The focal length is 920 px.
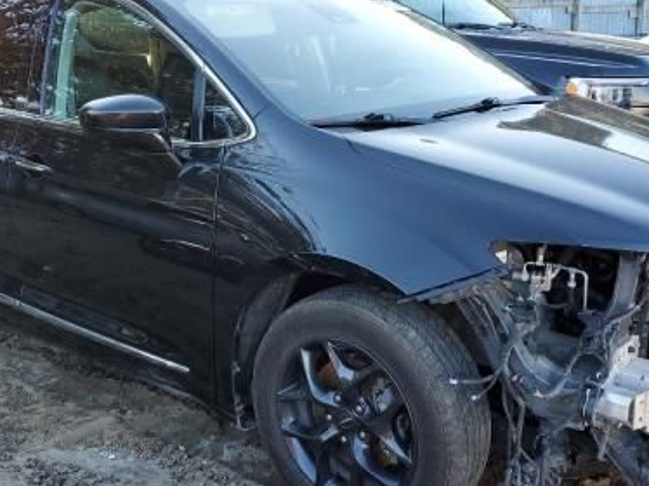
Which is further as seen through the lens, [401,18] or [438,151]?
[401,18]

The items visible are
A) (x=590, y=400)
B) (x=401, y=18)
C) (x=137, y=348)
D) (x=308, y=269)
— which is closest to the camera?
(x=590, y=400)

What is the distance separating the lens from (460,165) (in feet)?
9.47

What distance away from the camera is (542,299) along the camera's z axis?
2761 millimetres

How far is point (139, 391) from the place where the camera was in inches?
168

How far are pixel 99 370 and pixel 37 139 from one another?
4.12 ft

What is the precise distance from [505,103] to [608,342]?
1.45 m

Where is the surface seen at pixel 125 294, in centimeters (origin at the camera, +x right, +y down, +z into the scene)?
(-78, 20, 357)

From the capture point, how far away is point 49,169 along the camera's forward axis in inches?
146

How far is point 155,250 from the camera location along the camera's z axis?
340cm

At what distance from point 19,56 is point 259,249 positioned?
5.28 feet

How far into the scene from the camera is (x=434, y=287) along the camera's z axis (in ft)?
8.84

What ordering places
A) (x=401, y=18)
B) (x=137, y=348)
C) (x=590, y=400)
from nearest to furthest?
(x=590, y=400), (x=137, y=348), (x=401, y=18)

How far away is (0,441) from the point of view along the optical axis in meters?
3.82

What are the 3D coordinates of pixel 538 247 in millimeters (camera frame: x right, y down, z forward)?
(633, 13, 2733)

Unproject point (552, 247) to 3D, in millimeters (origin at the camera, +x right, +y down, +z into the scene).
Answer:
(690, 14, 2799)

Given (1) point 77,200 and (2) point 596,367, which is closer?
(2) point 596,367

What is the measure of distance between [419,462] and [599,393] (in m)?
0.61

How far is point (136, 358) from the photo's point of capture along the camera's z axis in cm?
363

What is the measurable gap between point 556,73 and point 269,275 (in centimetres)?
501

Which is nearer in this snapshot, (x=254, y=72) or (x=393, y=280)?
(x=393, y=280)

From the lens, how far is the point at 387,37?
13.2 feet

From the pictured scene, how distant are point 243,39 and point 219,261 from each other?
2.87ft
